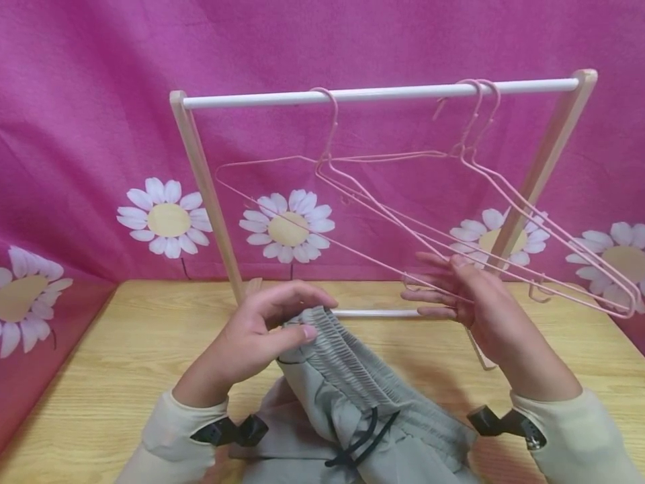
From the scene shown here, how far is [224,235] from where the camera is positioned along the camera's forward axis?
499 mm

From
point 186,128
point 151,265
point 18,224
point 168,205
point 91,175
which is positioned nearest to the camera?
point 186,128

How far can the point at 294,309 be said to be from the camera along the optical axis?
1.228 ft

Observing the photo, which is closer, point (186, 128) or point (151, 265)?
point (186, 128)

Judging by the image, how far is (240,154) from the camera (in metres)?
0.532

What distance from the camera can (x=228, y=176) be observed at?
0.570 meters

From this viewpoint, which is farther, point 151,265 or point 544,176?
point 151,265

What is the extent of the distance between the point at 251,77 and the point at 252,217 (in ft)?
0.863

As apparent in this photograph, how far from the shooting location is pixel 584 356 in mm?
613

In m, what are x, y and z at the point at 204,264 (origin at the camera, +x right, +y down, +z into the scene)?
(-0.254, 0.054, 0.704)

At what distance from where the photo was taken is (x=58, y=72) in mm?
421

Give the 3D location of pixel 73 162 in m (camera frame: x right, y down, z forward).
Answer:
(-0.385, -0.137, 0.489)

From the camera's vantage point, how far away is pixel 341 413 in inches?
15.23

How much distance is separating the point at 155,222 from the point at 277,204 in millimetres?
231

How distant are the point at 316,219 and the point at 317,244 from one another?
0.202ft

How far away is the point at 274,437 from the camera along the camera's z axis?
0.453 meters

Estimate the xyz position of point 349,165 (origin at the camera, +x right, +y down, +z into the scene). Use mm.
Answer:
(45, -145, 583)

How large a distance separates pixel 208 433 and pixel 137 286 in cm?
49.9

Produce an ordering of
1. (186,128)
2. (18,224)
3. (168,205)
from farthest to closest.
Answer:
(168,205), (18,224), (186,128)

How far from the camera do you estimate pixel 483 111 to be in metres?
0.378

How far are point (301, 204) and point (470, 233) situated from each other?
31.7 centimetres

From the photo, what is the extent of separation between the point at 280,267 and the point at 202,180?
337 millimetres

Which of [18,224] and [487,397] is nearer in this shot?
[18,224]
